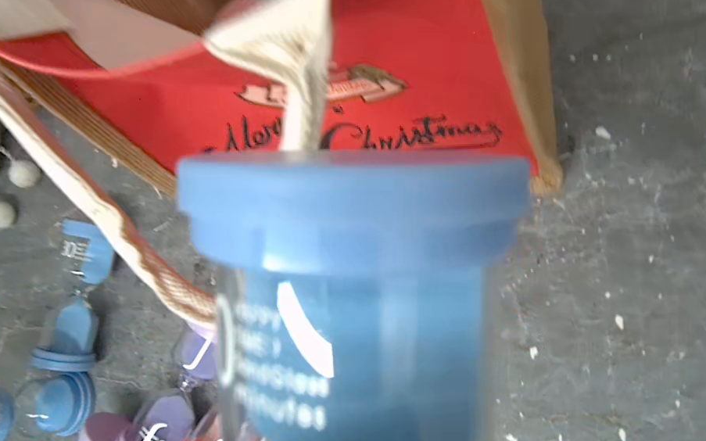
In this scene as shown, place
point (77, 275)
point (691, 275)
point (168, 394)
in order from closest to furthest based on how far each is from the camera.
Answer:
point (691, 275)
point (168, 394)
point (77, 275)

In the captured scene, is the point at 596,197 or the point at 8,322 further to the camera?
the point at 8,322

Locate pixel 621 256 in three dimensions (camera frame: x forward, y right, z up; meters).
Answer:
(0.308, 0.160, -0.019)

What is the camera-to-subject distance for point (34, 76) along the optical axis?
192mm

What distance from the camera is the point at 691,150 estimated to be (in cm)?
30.4

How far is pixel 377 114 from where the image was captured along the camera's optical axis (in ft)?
0.79

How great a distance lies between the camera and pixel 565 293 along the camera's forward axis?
0.32m

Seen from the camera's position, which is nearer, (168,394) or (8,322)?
(168,394)

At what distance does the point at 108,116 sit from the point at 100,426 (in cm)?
22.2

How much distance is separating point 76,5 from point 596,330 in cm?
30.6

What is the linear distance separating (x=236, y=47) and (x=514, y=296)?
249 mm

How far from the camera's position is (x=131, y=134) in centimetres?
25.2

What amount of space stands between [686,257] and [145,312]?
0.37 metres

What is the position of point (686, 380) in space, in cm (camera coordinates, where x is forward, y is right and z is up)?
(29.0, 18.4, -8.1)

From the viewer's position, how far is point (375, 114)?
9.43 inches

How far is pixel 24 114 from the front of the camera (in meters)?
0.19

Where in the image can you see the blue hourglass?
[349, 342]

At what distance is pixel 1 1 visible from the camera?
18.6cm
